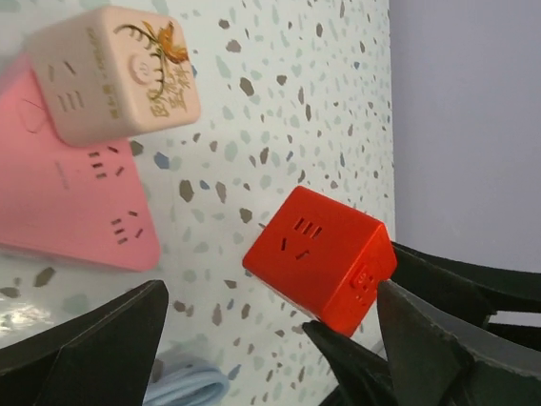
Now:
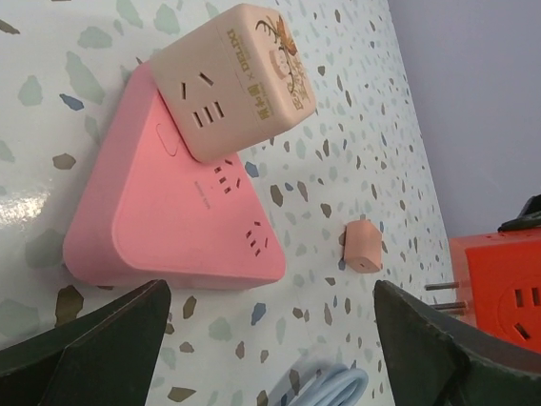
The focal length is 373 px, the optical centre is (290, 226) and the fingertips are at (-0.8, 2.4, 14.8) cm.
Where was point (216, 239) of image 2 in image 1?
[66, 220]
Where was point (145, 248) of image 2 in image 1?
out of view
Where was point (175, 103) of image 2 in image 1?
[44, 83]
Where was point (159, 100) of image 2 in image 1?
[30, 76]
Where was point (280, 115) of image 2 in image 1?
[128, 119]
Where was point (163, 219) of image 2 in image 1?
out of view
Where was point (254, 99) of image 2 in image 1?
[107, 98]
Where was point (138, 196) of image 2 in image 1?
out of view
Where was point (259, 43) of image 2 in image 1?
[117, 46]
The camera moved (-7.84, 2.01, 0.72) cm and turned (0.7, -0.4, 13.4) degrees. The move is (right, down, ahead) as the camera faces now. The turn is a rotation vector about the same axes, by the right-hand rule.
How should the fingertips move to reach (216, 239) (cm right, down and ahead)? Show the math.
Same point in image 1: (66, 220)
Lens distortion: small
Without the rotation = (66, 220) rotated by (-0.7, 0.4, -13.4) degrees = (75, 276)
Disparity in x = 75 - 216 = -141 px
Pixels from centre = 75 - 290 = -215 px
Depth = (focal length × move right - pixels from centre × move ahead) / disparity = (373 × (-7.84) - (-215) × 0.72) / (-141) = (-2924.32 - (-154.8)) / (-141) = -2769.52 / (-141) = 19.6 cm
Right of the camera = (x - centre x) × depth / focal length = (216 - 290) × 19.6 / 373 = -3.9 cm
Down from the camera = (y - centre y) × depth / focal length = (239 - 226) × 19.6 / 373 = 0.7 cm
Offset = (right, down, depth) - fingertips = (-3.9, 0.7, 19.6) - (-0.8, 2.4, 14.8) = (-3.1, -1.7, 4.8) cm
Between the fingers? no
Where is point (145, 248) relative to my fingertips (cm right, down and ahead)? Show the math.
Same point in image 1: out of view, so can't triangulate
Estimated depth ≈ 14.9 cm
Right of the camera = (x - centre x) × depth / focal length = (145 - 290) × 14.9 / 373 = -5.8 cm
Down from the camera = (y - centre y) × depth / focal length = (248 - 226) × 14.9 / 373 = 0.9 cm
Offset = (right, down, depth) - fingertips = (-5.8, 0.9, 14.9) - (-0.8, 2.4, 14.8) = (-5.0, -1.5, 0.1) cm
Between the fingers? no
